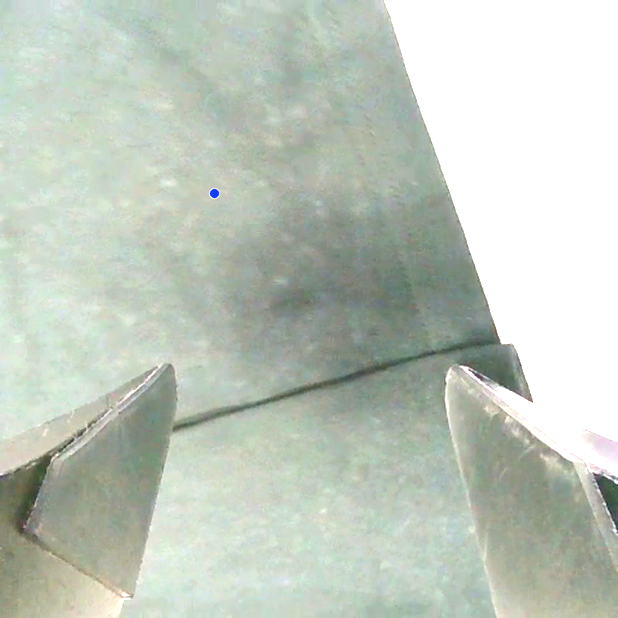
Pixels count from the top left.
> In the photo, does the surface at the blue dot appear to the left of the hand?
Yes.
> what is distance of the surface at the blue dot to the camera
15.2 cm.
